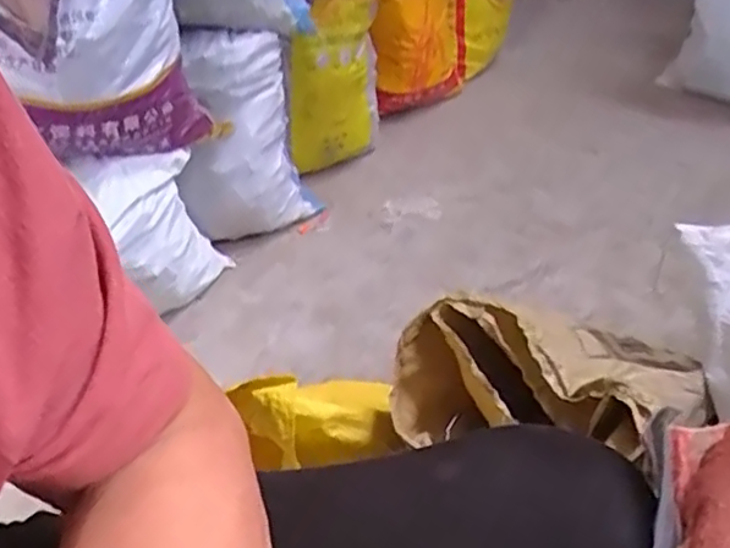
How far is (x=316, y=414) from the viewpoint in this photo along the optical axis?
0.672 metres

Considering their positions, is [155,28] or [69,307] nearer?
[69,307]

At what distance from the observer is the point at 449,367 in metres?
0.695

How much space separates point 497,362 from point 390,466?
0.372 m

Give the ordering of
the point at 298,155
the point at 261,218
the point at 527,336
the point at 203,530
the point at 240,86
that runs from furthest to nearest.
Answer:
the point at 298,155 > the point at 261,218 > the point at 240,86 > the point at 527,336 > the point at 203,530

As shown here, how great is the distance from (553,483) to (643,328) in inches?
32.24

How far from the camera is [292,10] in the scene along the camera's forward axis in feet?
3.299

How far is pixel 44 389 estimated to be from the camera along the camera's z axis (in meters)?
0.232

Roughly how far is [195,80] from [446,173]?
1.640ft

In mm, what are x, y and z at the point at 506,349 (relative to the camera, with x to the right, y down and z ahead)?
(135, 72, 675)

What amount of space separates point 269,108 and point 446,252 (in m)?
0.384

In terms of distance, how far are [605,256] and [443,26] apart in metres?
0.486

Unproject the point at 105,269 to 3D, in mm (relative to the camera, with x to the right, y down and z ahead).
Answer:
(-95, -2, 258)

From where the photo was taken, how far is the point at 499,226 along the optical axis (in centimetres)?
116.0

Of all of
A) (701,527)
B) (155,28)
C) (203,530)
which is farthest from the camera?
(155,28)

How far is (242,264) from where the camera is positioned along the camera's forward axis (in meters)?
1.149

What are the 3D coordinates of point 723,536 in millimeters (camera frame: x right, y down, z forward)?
(141, 103, 279)

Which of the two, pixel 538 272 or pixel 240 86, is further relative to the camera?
pixel 538 272

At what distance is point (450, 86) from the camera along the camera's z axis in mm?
1332

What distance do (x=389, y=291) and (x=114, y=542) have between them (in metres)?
0.891

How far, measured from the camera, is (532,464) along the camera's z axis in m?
0.309

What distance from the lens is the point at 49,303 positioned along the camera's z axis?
0.749 ft

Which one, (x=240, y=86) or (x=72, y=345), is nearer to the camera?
(x=72, y=345)
